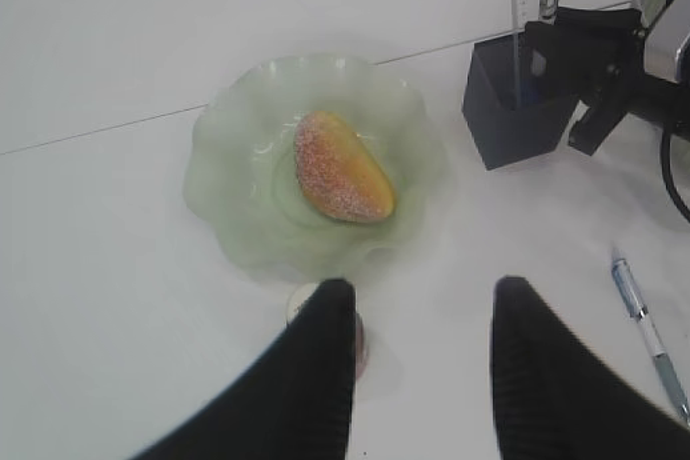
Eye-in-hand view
the bread real width (m): 0.065
physical length of the bread (m): 0.106
breadth of the plate at pixel column 243, row 188 (m): 0.210
the plate at pixel column 243, row 188 depth (from camera) (m): 0.588
